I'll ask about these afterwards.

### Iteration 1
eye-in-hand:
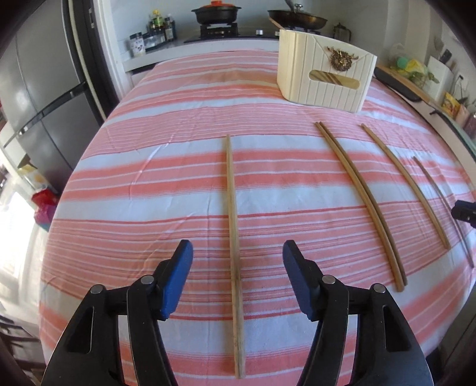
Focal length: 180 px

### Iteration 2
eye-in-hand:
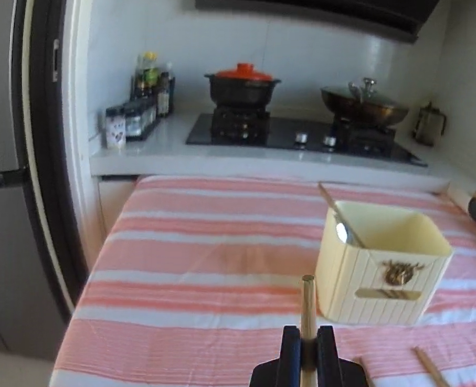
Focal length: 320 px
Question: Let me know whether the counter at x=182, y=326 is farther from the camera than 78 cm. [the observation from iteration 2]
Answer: No

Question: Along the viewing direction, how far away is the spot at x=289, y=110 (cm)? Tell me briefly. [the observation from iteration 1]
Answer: The spot at x=289, y=110 is at a depth of 25.2 cm.

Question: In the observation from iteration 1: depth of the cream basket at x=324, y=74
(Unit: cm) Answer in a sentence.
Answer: The z-distance from the camera to the cream basket at x=324, y=74 is 21.7 cm.

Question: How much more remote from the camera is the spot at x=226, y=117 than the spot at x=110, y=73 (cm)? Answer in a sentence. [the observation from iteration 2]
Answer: Behind the spot at x=110, y=73, at a greater camera distance, sits the spot at x=226, y=117, by 14.2 cm.

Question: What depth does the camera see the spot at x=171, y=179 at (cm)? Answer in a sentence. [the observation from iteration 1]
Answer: From the lens, the spot at x=171, y=179 is about 17.6 cm away.

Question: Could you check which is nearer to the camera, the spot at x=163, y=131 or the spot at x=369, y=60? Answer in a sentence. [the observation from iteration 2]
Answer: When the spot at x=163, y=131 and the spot at x=369, y=60 are compared by distance to the camera, the closer is the spot at x=163, y=131.

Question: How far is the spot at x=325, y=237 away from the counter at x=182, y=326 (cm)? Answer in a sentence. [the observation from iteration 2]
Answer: A straight line from the spot at x=325, y=237 to the counter at x=182, y=326 would be 22.9 cm long.

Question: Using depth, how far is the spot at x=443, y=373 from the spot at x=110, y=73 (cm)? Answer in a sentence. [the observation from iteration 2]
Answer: The 3D distance between the spot at x=443, y=373 and the spot at x=110, y=73 comes to 104.9 cm.

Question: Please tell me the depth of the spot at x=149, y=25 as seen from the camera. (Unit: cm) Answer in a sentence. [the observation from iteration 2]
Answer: Relative to the camera, the spot at x=149, y=25 sits at a depth of 115.6 cm.

